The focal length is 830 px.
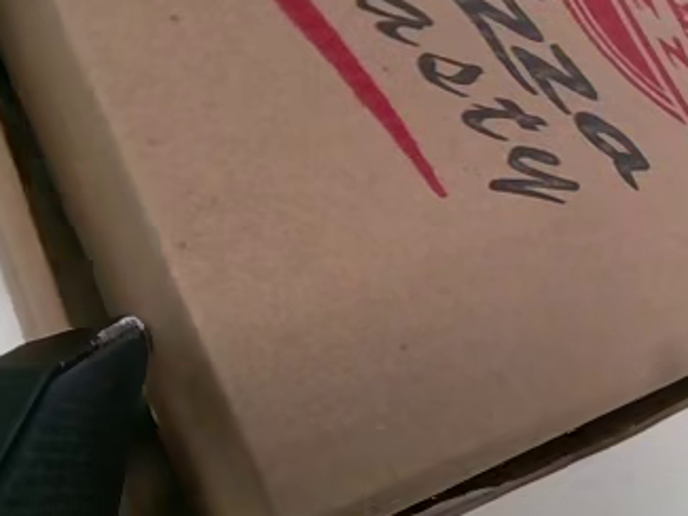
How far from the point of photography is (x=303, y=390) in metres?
0.088

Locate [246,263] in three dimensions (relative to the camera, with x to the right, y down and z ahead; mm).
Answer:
(-11, 1, 91)

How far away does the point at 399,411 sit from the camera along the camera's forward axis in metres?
0.091

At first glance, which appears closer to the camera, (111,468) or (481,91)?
(111,468)

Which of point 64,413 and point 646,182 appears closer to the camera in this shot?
point 64,413

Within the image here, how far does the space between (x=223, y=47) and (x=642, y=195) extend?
0.068 meters

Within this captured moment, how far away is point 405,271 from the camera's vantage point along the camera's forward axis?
3.91 inches

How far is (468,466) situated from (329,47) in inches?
2.22

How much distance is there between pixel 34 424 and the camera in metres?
0.069

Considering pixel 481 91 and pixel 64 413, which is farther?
pixel 481 91

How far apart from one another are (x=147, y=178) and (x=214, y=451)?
0.099 ft

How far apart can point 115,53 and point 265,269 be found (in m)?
0.031

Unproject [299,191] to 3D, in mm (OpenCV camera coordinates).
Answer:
(-5, -8, 98)

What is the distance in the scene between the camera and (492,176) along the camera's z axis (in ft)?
0.371

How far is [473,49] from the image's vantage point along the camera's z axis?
124 mm

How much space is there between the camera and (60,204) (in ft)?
0.360

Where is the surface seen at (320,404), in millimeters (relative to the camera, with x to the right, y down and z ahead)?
(-2, 16, 88)

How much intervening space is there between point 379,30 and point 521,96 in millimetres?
24

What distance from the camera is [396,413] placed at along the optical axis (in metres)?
0.091

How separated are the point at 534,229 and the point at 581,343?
0.055 ft

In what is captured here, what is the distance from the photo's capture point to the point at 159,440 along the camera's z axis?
0.105 m
